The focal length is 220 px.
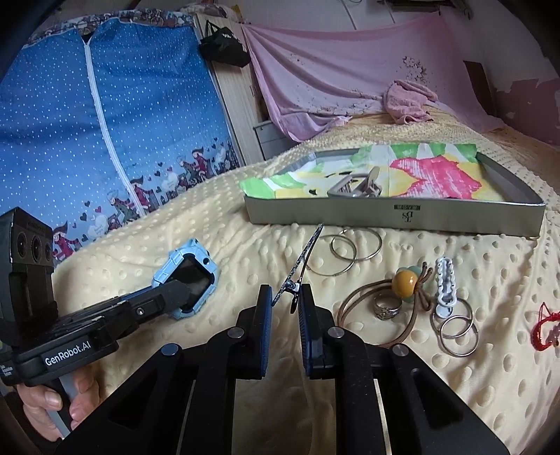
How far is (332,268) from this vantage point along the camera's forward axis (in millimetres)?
163

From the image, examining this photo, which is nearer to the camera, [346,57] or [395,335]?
[395,335]

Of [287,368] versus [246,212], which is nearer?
[287,368]

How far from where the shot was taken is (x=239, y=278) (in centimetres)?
18.1

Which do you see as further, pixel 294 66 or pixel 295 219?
pixel 294 66

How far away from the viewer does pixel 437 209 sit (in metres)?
0.14

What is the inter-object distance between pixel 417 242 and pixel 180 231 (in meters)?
0.28

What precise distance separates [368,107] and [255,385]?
141.7 cm

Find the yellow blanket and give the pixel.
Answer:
[455,385]

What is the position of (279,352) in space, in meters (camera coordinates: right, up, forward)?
(-0.002, -0.072, 0.119)

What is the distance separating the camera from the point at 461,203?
128 mm

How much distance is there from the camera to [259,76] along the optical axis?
51.41 inches

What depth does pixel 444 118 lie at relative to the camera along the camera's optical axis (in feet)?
2.42

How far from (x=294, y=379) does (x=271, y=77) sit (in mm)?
1740

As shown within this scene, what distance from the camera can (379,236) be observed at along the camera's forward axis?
17.3cm

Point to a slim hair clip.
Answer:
(301,266)

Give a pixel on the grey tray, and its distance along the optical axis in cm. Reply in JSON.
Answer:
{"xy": [385, 219], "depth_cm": 17.4}

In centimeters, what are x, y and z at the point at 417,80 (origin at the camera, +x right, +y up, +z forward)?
(97.5, 111.6, 100.2)

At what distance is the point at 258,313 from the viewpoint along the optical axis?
88 mm

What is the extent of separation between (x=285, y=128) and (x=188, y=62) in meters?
0.78
